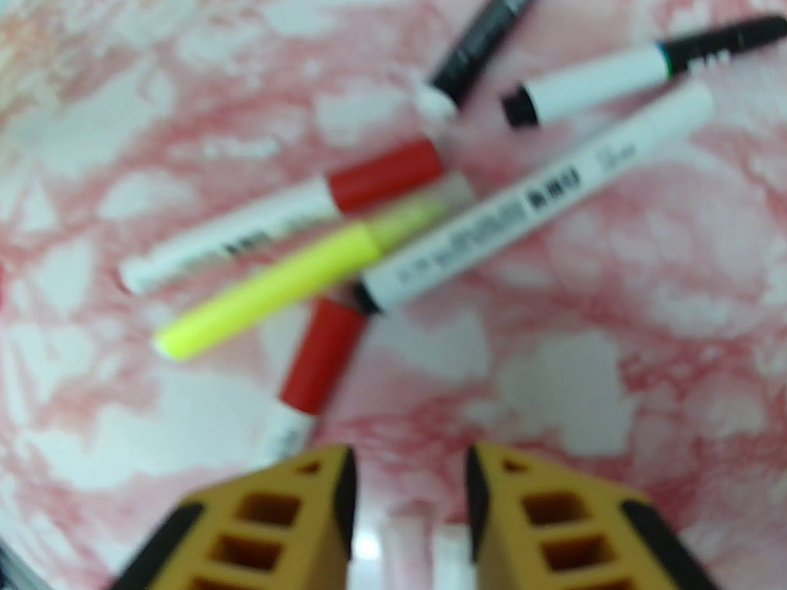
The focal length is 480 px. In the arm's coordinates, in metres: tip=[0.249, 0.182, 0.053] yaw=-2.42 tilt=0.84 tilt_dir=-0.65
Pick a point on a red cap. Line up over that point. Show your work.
Red cap: at (383, 173)
Going straight down, the gripper lands at: (457, 444)
Error right in the picture ≈ -0.020 m
Error up in the picture ≈ 0.088 m
Picture right, in the arm's axes = (cos(yaw), sin(yaw)) = (cos(-2.42), sin(-2.42)) = (-0.751, -0.661)
Picture up, in the arm's axes = (-sin(yaw), cos(yaw)) = (0.661, -0.751)
Move = error right · picture right + error up · picture up = -0.020 · (-0.751, -0.661) + 0.088 · (0.661, -0.751) = (0.073, -0.053) m
Target = tip + move = (0.249, 0.182) + (0.073, -0.053) = (0.322, 0.129) m
Distance to move = √(0.073² + (-0.053)²) = 0.090 m
Lined up before the move (within 0.02 m)? 0.090 ≥ 0.02, so no
